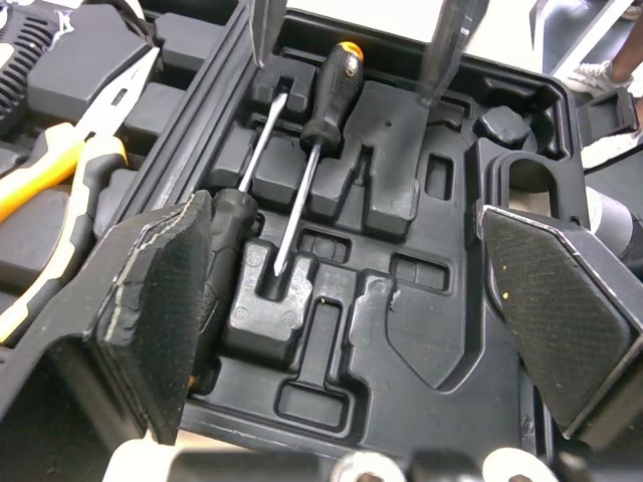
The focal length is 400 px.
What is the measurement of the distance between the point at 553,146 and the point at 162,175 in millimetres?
200

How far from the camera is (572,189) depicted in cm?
19.4

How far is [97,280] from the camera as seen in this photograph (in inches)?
2.34

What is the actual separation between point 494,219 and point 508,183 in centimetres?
11.5

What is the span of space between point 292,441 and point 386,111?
6.27 inches

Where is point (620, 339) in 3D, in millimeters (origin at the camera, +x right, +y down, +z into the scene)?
(44, 15, 58)

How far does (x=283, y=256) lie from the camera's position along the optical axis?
154 mm

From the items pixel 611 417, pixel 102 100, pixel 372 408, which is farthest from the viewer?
pixel 102 100

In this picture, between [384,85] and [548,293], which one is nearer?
[548,293]

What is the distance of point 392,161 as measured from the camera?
185 millimetres

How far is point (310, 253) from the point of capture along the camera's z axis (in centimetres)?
16.0

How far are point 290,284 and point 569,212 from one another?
0.14 metres

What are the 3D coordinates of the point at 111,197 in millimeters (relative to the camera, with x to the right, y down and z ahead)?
(-81, -16, 150)

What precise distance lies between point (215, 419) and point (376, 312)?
6.6 centimetres

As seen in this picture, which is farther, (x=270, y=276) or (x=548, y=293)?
(x=270, y=276)

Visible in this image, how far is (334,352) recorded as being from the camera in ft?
0.47

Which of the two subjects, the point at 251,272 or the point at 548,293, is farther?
the point at 251,272

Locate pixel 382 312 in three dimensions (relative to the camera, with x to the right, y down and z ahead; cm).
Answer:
(2.3, 2.8, 15.0)

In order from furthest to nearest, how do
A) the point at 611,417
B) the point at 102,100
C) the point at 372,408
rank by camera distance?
the point at 102,100
the point at 372,408
the point at 611,417

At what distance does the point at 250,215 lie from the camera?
6.28 inches

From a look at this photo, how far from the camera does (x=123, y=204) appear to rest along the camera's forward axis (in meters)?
0.14

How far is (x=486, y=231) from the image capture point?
9.9 cm

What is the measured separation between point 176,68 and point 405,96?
0.12 m
